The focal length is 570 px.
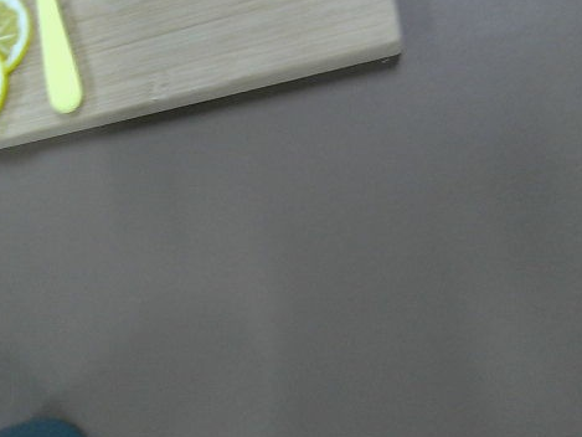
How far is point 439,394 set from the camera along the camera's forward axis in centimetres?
30.7

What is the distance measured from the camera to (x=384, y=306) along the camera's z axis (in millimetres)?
317

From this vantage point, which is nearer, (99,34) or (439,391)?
(439,391)

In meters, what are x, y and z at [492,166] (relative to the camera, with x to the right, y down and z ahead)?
(0.108, -0.028, 0.307)

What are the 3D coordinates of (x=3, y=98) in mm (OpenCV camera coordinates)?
(-186, -78, 367)

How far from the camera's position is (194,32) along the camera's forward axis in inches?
13.32

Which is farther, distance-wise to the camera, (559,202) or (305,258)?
(305,258)

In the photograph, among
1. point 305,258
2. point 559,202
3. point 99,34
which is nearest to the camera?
point 559,202

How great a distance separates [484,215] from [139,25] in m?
0.232

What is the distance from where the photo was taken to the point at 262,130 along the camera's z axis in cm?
34.1

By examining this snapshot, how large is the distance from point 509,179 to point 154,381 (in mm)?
235

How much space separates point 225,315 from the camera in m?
0.341

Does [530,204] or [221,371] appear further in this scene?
[221,371]

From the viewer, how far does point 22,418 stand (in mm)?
372

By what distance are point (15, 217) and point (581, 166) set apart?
0.346 meters

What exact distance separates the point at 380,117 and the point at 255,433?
19.3 cm

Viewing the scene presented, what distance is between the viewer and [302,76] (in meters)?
0.332

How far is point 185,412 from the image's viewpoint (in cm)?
34.4

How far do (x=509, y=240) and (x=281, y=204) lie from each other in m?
0.126

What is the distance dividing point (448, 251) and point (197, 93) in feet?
0.558

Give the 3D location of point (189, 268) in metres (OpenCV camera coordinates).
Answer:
(-0.061, 0.030, 0.348)

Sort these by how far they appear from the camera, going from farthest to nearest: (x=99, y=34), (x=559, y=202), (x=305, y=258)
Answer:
1. (x=99, y=34)
2. (x=305, y=258)
3. (x=559, y=202)

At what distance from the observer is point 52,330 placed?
370mm
